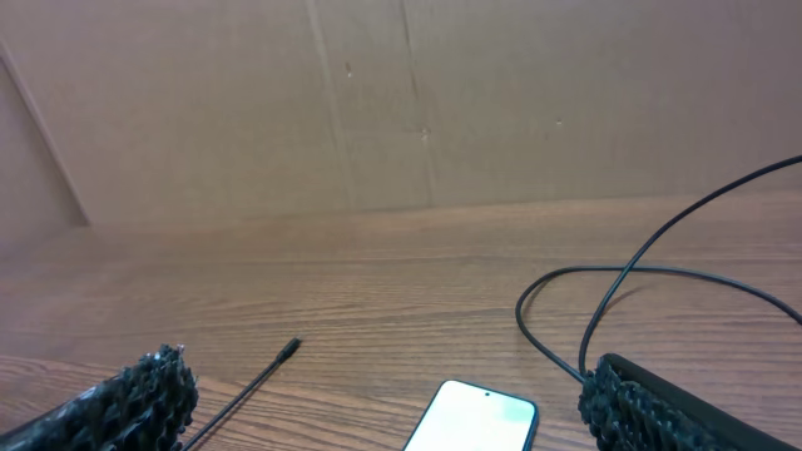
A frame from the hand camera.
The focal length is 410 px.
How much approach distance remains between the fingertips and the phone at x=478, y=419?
5.0 in.
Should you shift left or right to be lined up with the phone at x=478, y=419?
Right.
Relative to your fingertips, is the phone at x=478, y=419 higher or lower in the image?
Lower.
